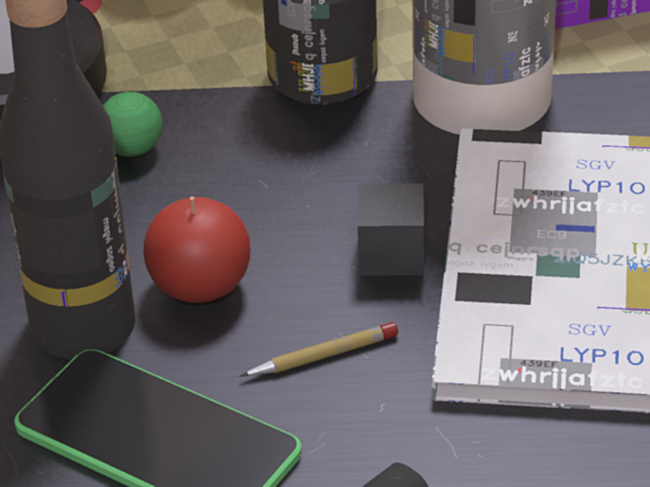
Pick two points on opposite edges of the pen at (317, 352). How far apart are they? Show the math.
Physical span: about 9.3 cm
Edge pixels: (239, 376), (397, 328)
Span in the image = sqrt((397 - 239)^2 + (376 - 328)^2) = 165 px
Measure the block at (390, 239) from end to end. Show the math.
Physical span: about 5.2 cm
Edge pixels: (390, 184), (390, 274)
Span in the image = 274 - 184 = 90 px
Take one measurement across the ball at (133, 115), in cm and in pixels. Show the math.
Physical span: about 3.8 cm
Edge pixels: (127, 92), (143, 152)
Span in the image = sqrt((143 - 127)^2 + (152 - 92)^2) = 62 px
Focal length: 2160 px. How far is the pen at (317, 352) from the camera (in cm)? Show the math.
Depth = focal length * physical span / span in the image = 2160 * 9.3 / 165 = 121.7 cm
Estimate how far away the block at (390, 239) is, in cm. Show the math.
Depth = focal length * physical span / span in the image = 2160 * 5.2 / 90 = 124.8 cm
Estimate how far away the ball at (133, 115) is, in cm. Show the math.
Depth = focal length * physical span / span in the image = 2160 * 3.8 / 62 = 132.4 cm
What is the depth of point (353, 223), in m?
1.279
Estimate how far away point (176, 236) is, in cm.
119.6
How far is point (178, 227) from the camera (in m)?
1.198
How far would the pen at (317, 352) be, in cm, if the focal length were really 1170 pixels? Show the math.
Depth = focal length * physical span / span in the image = 1170 * 9.3 / 165 = 65.9 cm
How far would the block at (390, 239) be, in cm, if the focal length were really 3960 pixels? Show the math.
Depth = focal length * physical span / span in the image = 3960 * 5.2 / 90 = 228.8 cm
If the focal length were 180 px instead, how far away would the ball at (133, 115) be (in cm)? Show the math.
Depth = focal length * physical span / span in the image = 180 * 3.8 / 62 = 11.0 cm
